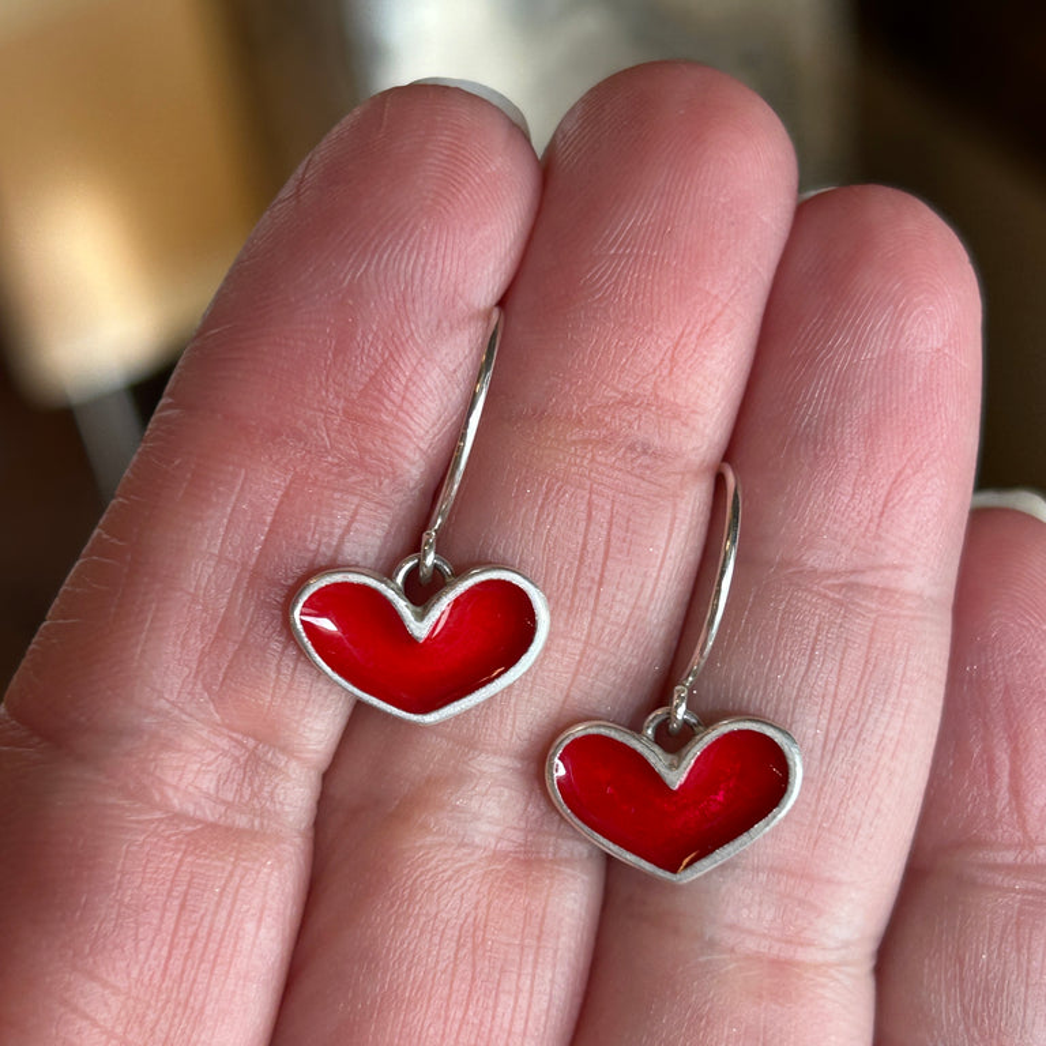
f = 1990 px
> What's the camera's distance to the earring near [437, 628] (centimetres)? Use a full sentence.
Relative to the camera, the earring near [437, 628] sits at a depth of 12.4 centimetres.
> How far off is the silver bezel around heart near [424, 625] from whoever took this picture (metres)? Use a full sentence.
The range from the camera to the silver bezel around heart near [424, 625] is 0.123 metres.
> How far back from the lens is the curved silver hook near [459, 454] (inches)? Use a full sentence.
Relative to the camera, the curved silver hook near [459, 454] sits at a depth of 4.8 inches.
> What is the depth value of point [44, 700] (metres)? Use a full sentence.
Point [44, 700] is at a depth of 0.120 metres.
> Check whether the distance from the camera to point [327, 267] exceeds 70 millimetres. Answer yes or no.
Yes
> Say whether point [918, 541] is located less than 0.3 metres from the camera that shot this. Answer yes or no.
Yes
